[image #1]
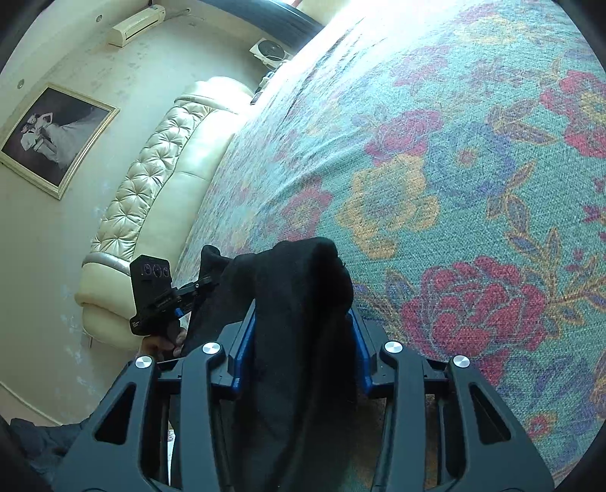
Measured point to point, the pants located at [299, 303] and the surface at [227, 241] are 38 cm apart.
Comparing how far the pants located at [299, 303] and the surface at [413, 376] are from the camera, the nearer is the surface at [413, 376].
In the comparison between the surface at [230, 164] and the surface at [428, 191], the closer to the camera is the surface at [428, 191].
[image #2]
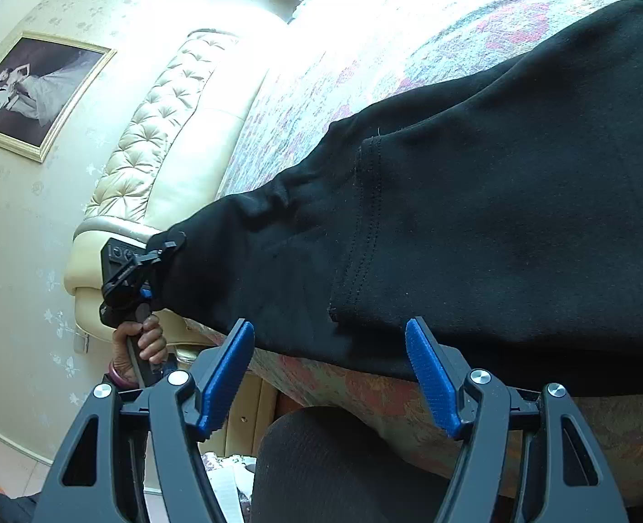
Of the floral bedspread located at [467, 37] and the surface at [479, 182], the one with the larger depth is the floral bedspread located at [467, 37].
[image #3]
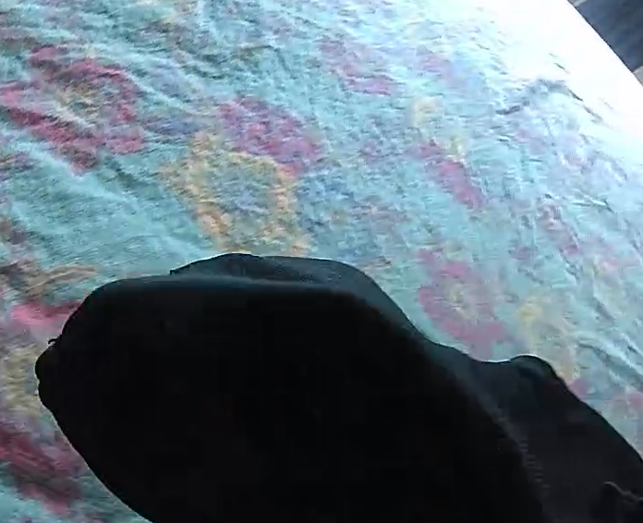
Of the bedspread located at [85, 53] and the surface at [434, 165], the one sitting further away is the surface at [434, 165].
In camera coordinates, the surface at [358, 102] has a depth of 40 cm.
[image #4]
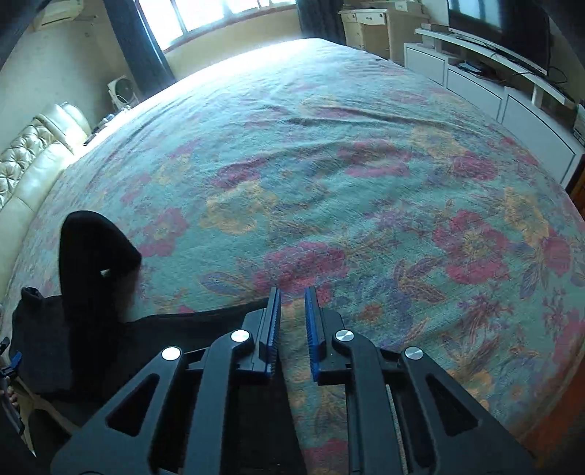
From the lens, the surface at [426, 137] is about 27 cm away.
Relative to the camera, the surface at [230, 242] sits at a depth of 23 cm.
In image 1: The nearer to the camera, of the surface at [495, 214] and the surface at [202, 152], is the surface at [495, 214].
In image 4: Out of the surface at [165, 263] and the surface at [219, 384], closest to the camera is the surface at [219, 384].
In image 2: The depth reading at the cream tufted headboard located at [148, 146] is 99 cm.
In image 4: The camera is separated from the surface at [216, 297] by 19 cm.
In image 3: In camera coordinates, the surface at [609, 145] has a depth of 85 cm.
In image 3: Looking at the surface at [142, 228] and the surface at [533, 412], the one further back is the surface at [533, 412].
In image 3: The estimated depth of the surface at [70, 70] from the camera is 25 cm.
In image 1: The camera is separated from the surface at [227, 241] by 45 cm.
